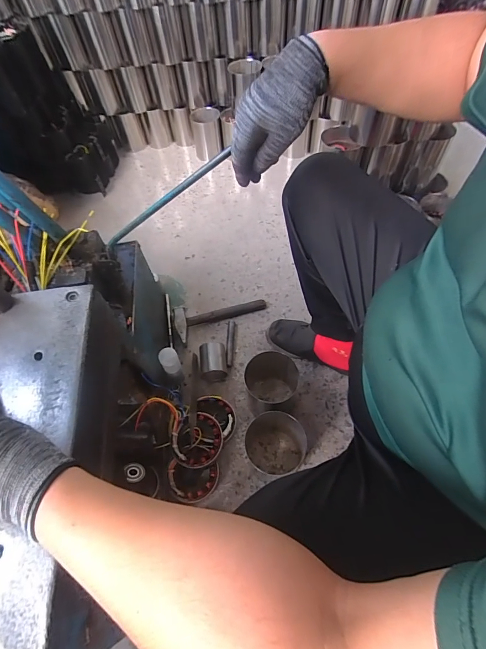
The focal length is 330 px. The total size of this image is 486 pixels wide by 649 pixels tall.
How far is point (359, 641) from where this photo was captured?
0.184 metres

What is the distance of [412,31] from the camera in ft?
1.241

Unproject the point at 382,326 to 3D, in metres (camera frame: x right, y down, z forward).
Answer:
(0.164, 0.002, 0.389)

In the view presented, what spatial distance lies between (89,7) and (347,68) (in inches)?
49.90

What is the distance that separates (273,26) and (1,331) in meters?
1.328

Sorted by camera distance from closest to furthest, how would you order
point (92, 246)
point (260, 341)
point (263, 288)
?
point (92, 246) < point (260, 341) < point (263, 288)

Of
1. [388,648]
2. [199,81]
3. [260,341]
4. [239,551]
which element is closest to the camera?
[388,648]

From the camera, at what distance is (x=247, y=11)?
108.4 centimetres

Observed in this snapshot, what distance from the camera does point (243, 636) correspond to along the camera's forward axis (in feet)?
0.626

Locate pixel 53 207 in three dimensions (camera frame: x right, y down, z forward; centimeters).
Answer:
(-71.6, -44.2, 124.8)

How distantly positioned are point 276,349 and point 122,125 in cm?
120.7

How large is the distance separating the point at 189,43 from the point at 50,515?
1.552m

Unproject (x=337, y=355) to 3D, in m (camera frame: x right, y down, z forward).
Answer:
(0.230, 0.075, 0.807)

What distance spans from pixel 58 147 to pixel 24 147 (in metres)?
0.114

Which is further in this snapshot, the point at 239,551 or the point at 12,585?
the point at 12,585

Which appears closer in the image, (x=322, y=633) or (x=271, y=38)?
(x=322, y=633)

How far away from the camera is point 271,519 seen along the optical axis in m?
0.301

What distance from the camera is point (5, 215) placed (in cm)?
56.5

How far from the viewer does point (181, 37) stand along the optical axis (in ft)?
3.966

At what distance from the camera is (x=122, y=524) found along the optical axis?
24.8cm

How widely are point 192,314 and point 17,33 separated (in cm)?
108.1

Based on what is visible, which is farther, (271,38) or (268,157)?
(271,38)

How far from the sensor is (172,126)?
145.2 cm
